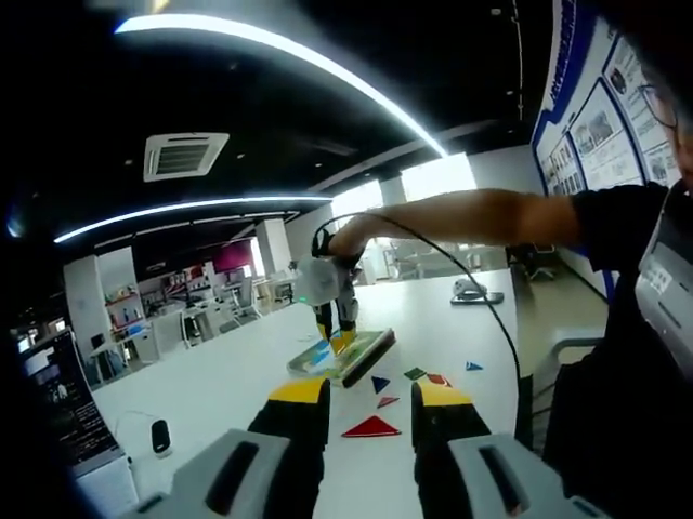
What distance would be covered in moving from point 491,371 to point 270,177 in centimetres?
404.8

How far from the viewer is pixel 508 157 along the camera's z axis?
3.040 metres

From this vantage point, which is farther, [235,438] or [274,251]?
[274,251]

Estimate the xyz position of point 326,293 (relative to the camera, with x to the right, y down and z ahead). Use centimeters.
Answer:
(-5.4, 2.5, 34.5)

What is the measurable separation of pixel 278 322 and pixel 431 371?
81.4 cm

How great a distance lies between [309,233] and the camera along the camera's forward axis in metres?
5.247

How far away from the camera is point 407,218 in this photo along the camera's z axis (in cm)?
33.5

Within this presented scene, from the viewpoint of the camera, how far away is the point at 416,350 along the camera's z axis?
459 mm

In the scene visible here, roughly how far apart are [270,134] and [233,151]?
53.6 centimetres

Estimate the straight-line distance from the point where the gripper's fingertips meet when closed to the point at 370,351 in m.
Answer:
0.354

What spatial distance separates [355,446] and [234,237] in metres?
5.959

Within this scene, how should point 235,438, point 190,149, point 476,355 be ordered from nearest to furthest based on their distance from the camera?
point 235,438, point 476,355, point 190,149

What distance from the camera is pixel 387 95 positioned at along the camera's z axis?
202.1cm

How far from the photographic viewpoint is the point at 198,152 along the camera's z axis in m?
1.689

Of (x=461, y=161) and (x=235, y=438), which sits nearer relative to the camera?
(x=235, y=438)

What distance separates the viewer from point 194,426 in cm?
27.6

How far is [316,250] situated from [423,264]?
97.11 inches

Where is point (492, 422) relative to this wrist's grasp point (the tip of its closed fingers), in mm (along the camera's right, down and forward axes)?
(164, 130, 82)

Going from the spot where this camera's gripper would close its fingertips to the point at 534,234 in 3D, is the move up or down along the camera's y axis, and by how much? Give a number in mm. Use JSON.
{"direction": "up", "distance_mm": 113}

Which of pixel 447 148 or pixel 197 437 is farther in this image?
pixel 447 148

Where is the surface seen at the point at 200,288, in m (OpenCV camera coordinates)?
(-3.913, 0.269, 4.556)

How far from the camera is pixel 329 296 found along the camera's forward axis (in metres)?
0.350

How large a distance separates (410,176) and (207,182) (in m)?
3.605

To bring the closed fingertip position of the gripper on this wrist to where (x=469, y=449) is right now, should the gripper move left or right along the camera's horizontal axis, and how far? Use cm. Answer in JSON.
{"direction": "right", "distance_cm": 3.8}

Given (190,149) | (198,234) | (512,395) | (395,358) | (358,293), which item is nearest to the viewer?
(512,395)

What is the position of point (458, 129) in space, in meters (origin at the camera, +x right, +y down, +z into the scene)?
(1.534, -2.348, 2.830)

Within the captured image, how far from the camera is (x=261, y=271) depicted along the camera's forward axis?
16.973ft
